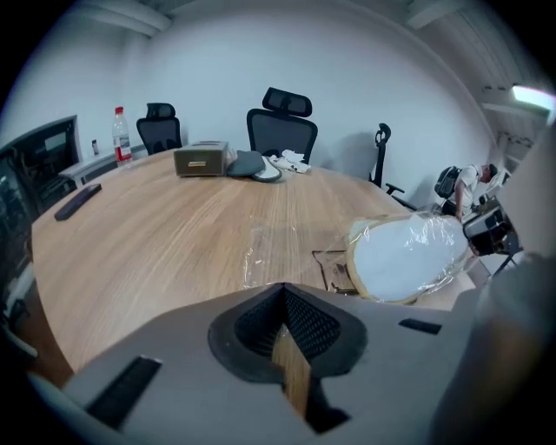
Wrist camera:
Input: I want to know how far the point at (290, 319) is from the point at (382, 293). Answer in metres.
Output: 0.112 m
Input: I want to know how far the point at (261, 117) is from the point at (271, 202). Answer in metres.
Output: 0.843 m
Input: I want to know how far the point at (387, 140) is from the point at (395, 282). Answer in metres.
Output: 1.440 m
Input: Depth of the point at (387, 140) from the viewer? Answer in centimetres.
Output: 91.4 cm
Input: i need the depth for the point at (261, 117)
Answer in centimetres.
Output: 75.2 cm
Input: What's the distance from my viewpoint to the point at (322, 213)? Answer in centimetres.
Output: 24.8 cm
